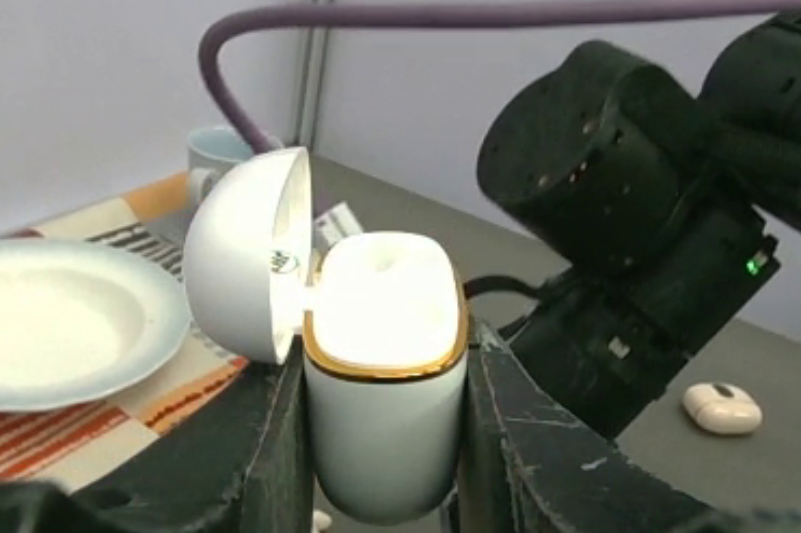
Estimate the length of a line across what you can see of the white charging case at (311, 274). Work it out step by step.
Physical size ≈ 5.2 cm
Edge pixels: (233, 171), (454, 464)
Size in the image = sqrt((454 - 233)^2 + (464 - 171)^2) = 367 px
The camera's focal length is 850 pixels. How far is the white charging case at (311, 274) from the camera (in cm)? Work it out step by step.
Distance = focal length * physical size / size in the image = 850 * 5.2 / 367 = 12.0 cm
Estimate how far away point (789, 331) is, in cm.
86.3
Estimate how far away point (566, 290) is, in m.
0.34
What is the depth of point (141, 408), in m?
0.55
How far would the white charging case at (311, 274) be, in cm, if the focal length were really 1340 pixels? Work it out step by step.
Distance = focal length * physical size / size in the image = 1340 * 5.2 / 367 = 19.0 cm
